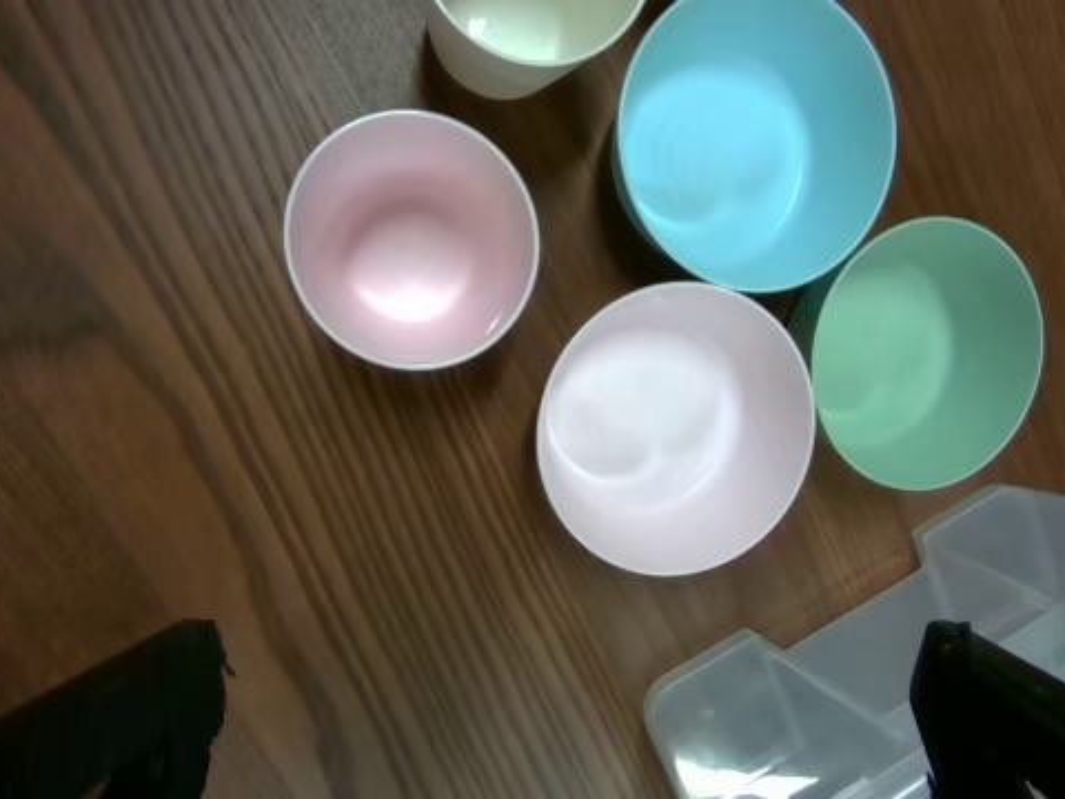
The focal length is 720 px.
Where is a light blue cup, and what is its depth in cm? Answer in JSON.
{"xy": [757, 125], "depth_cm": 32.3}
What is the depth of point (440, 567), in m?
0.320
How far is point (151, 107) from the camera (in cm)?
26.8
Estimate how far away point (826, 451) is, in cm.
35.9
